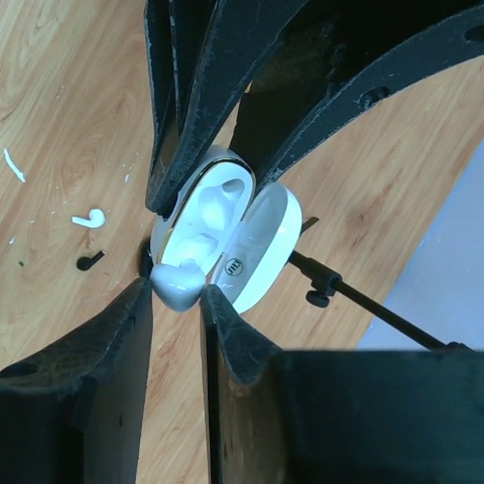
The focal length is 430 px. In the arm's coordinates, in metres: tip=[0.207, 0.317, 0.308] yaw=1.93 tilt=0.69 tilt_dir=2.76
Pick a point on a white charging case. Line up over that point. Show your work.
White charging case: pixel (227, 234)
Where the gripper would land: (174, 291)
Error right in the image ≈ 0.023 m
Error up in the image ≈ 0.015 m
Image right, in the arm's axes = (cos(yaw), sin(yaw)) = (cos(1.93), sin(1.93)) = (-0.352, 0.936)
Image up, in the arm's axes = (-sin(yaw), cos(yaw)) = (-0.936, -0.352)
Move = error right * image right + error up * image up = 0.023 * (-0.352, 0.936) + 0.015 * (-0.936, -0.352) = (-0.022, 0.016) m
Goal = tip + move = (0.207, 0.317) + (-0.022, 0.016) = (0.185, 0.333) m
Length of the move = sqrt((-0.022)^2 + 0.016^2) = 0.027 m
Lined up already (within 0.02 m)? 0.027 >= 0.02, so no
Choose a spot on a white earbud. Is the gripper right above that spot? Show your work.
White earbud: pixel (94, 222)
Where the gripper would land: (174, 291)
Error right in the image ≈ 0.048 m (measured in the arm's xy plane; from this camera angle, the point appears left of the landing spot)
Error up in the image ≈ -0.074 m (measured in the arm's xy plane; from this camera angle, the point appears above the landing spot)
Image right, in the arm's axes = (cos(yaw), sin(yaw)) = (cos(1.93), sin(1.93)) = (-0.352, 0.936)
Image up, in the arm's axes = (-sin(yaw), cos(yaw)) = (-0.936, -0.352)
Move = error right * image right + error up * image up = 0.048 * (-0.352, 0.936) + (-0.074) * (-0.936, -0.352) = (0.052, 0.071) m
Goal = tip + move = (0.207, 0.317) + (0.052, 0.071) = (0.259, 0.388) m
Length of the move = sqrt(0.052^2 + 0.071^2) = 0.088 m
Lined up (within 0.02 m)? 0.088 >= 0.02, so no
